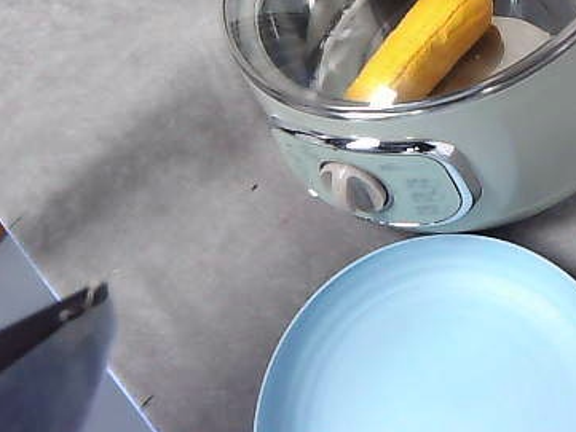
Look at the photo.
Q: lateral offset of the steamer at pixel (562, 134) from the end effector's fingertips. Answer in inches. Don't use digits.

four inches to the right

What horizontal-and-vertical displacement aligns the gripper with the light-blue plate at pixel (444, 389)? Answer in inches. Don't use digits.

two inches to the right and seven inches down

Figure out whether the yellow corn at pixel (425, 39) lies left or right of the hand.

right

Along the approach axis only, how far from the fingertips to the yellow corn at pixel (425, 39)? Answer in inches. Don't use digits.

twelve inches

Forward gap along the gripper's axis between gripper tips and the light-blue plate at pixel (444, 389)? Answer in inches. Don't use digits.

eight inches

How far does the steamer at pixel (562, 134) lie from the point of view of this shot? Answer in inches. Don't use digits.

fourteen inches

